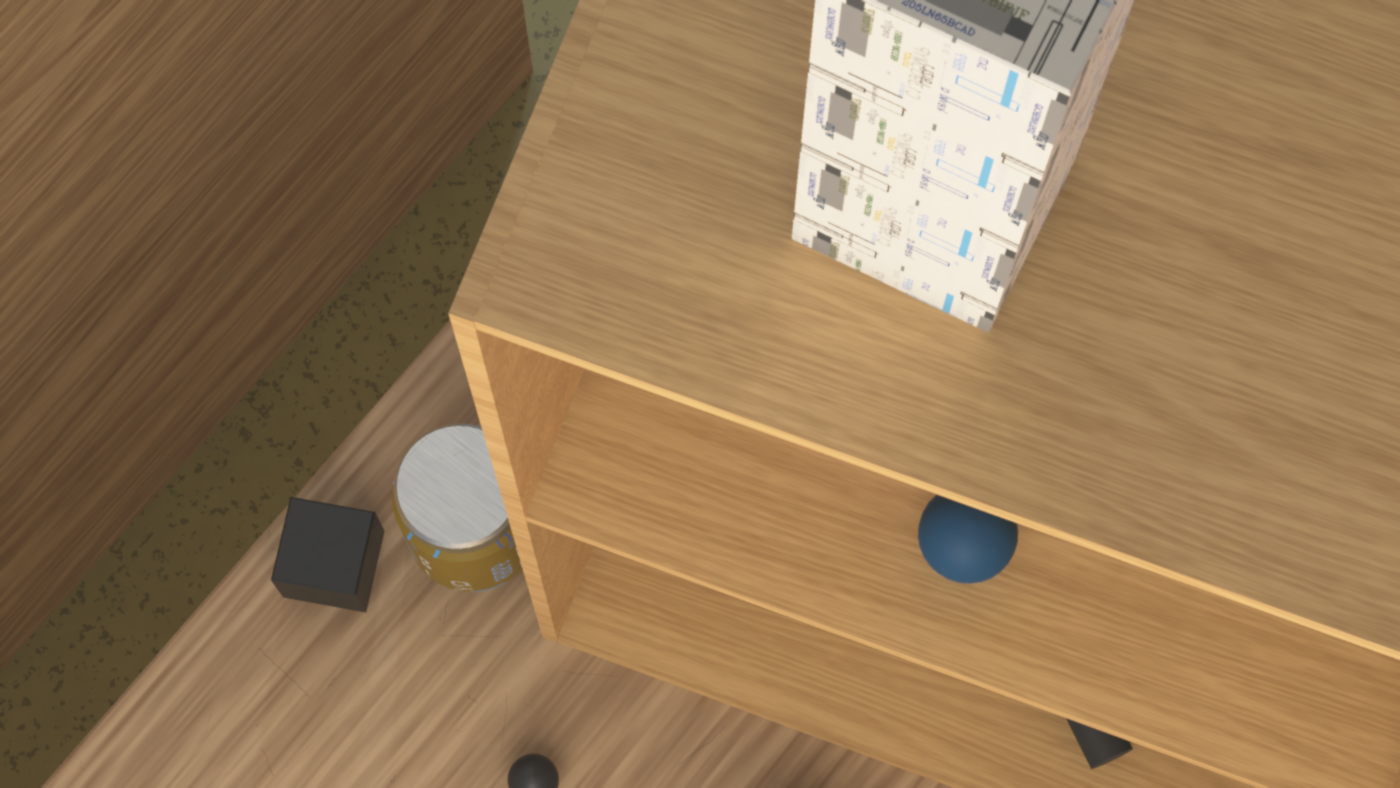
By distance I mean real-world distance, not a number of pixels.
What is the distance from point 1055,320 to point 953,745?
559 millimetres

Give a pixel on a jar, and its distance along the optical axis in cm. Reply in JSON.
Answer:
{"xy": [454, 510], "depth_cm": 136.1}

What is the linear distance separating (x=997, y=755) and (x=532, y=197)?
23.84 inches

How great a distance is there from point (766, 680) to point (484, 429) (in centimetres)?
42.9

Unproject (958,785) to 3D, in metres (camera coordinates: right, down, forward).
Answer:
(0.137, 0.207, 1.412)

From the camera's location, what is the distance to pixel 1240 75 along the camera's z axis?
92.6 cm

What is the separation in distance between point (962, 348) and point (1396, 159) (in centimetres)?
16.5

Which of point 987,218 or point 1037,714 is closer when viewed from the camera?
point 987,218

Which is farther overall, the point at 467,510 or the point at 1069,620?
the point at 467,510

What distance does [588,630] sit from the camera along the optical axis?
1.44 meters

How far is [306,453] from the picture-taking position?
2.39 m

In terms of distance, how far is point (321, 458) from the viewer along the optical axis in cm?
239.0

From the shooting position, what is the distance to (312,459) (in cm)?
239.0

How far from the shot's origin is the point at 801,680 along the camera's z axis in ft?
4.68

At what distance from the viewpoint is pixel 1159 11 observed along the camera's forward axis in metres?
0.93

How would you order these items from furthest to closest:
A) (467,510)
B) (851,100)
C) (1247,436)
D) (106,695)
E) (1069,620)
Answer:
(106,695), (467,510), (1069,620), (1247,436), (851,100)

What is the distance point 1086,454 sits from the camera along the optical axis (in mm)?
888

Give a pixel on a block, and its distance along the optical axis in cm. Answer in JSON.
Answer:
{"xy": [328, 554], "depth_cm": 140.9}

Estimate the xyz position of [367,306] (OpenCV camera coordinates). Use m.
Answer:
(-0.302, -0.080, 2.430)
